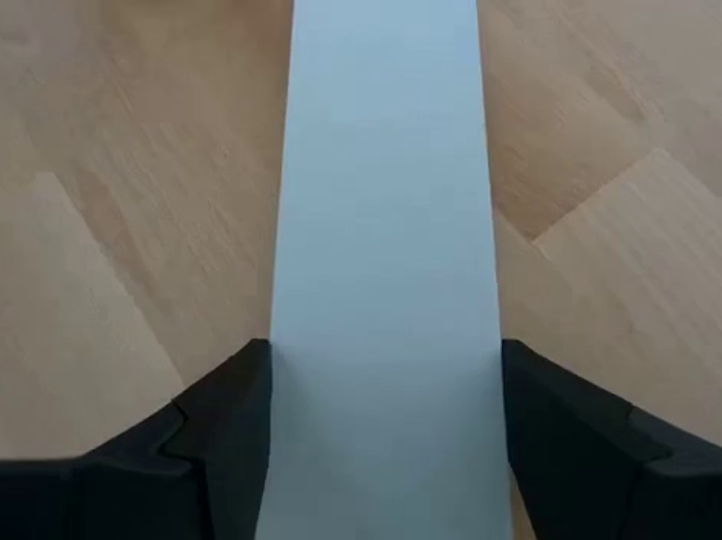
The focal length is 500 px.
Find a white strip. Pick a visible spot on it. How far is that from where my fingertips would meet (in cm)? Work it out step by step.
Where the fingertips would meet: at (380, 364), depth: about 10.9 cm
White strip: at (387, 485), depth: about 9.5 cm
Ahead = object depth - fingertip depth = 9.5 - 10.9 = -1.4 cm
Right of the fingertips: about 0.0 cm
Down from the fingertips: about 2.1 cm
Total distance = sqrt(ahead^2 + right^2 + down^2) = sqrt((-1.4)^2 + 0.0^2 + 2.1^2) = 2.5 cm
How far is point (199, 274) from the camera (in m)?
0.12
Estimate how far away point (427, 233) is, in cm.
11.0
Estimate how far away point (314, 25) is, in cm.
12.8
